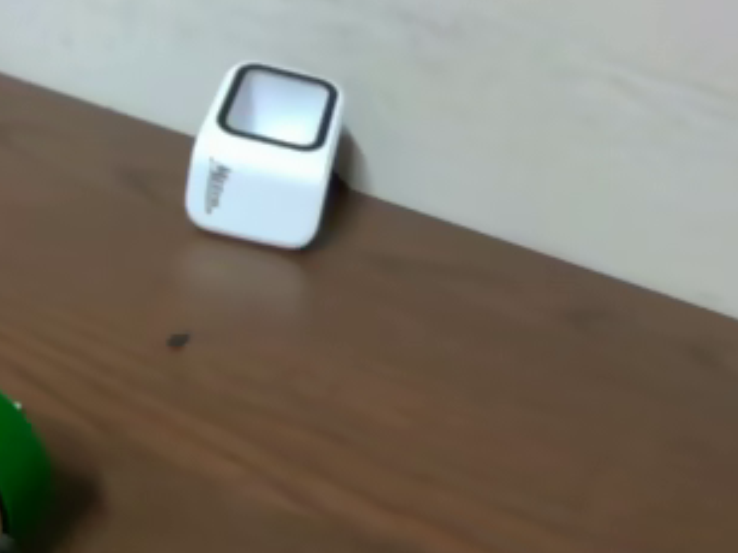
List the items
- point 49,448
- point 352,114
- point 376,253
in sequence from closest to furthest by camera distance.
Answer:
1. point 49,448
2. point 376,253
3. point 352,114

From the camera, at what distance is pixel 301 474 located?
1.113 feet

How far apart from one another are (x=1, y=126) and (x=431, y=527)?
0.443 m

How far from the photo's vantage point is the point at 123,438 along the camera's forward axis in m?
0.337

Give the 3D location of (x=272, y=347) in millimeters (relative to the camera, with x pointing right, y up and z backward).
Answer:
(-50, -38, -418)

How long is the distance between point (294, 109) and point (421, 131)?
10.6cm

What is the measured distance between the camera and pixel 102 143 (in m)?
0.595

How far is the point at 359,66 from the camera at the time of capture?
581 millimetres

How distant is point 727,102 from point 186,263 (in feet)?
1.218

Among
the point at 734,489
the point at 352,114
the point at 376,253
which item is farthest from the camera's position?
the point at 352,114

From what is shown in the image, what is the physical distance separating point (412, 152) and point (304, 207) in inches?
5.38

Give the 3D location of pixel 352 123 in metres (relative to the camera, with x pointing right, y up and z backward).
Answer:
(-0.012, 0.115, -0.600)

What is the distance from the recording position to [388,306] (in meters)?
0.479

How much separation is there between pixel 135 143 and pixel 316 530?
0.391 m

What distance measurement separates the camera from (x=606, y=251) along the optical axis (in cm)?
58.7

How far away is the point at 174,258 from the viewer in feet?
1.552

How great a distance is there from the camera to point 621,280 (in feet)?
1.940

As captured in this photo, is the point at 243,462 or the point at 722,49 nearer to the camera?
the point at 243,462

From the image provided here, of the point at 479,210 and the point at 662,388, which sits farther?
the point at 479,210

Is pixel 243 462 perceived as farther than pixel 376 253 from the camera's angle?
No

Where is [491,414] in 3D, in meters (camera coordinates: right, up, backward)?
(0.065, -0.073, -0.407)

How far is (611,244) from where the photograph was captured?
58.3 centimetres

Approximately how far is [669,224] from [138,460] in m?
0.413
